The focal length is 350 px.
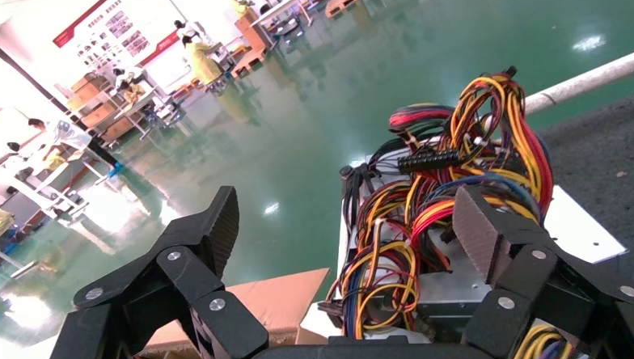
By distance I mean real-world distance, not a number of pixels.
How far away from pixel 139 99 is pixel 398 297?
9.011m

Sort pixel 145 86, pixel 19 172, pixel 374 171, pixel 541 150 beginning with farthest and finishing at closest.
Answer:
pixel 145 86, pixel 19 172, pixel 374 171, pixel 541 150

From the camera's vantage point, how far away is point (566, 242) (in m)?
0.276

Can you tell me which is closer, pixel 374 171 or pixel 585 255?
pixel 585 255

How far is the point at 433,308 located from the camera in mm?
305

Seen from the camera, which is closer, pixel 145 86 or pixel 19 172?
pixel 19 172

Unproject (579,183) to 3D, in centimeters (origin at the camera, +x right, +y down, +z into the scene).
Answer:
(35.5, 0.5, 46.7)

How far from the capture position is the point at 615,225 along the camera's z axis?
1.333ft

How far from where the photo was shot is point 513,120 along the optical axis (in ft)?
0.864

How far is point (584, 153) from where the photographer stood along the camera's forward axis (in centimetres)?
49.4

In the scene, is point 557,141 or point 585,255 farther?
point 557,141

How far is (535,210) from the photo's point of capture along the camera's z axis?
239mm

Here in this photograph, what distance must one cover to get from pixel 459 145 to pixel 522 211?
0.261 feet

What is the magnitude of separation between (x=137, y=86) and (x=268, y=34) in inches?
125.65

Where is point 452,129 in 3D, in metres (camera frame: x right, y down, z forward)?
(0.116, -0.042, 0.299)

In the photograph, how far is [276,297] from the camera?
0.559m

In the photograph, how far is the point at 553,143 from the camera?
53.4cm

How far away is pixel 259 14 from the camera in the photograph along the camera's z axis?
7306 mm

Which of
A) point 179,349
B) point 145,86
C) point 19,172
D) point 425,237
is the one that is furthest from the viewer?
point 145,86

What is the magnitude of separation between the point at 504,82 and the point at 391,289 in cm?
19.0

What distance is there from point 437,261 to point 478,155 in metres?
0.101

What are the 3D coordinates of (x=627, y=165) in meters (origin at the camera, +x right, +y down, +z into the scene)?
(0.404, -0.018, 0.449)

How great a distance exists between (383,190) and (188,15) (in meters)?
8.491
